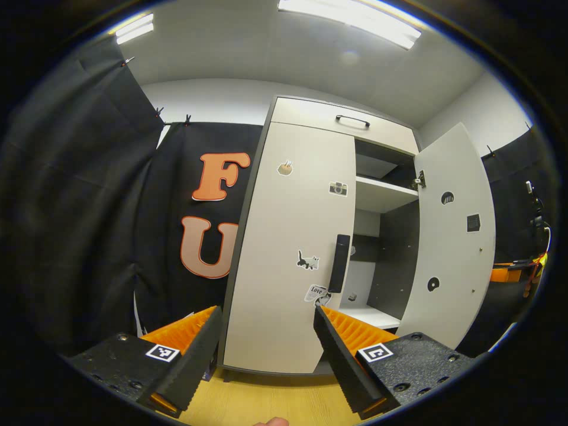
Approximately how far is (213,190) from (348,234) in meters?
0.742

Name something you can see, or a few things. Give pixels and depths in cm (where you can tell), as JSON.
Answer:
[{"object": "drawer", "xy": [342, 121], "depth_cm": 52.7}, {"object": "yellow wood-grain floor", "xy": [271, 402]}, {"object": "shoe cabinet", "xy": [283, 249], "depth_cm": 41.3}]

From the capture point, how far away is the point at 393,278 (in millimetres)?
551

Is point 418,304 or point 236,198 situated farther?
point 236,198

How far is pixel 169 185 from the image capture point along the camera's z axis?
92.0 cm

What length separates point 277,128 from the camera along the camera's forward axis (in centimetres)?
50.2

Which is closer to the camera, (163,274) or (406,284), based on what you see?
(406,284)

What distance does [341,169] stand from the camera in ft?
1.553

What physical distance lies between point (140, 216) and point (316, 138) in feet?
3.131

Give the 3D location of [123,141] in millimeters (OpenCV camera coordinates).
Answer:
(-806, -427, 633)

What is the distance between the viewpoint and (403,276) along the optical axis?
49.6 centimetres

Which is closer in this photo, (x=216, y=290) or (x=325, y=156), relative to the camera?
(x=325, y=156)

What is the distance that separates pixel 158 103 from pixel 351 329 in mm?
2754

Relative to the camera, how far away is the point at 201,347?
0.077 m

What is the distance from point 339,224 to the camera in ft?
1.424

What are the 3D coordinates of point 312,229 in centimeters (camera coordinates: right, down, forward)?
(6.4, 4.2, 42.7)

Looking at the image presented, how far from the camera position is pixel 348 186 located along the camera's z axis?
1.513ft

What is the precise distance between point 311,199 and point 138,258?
94.7 centimetres
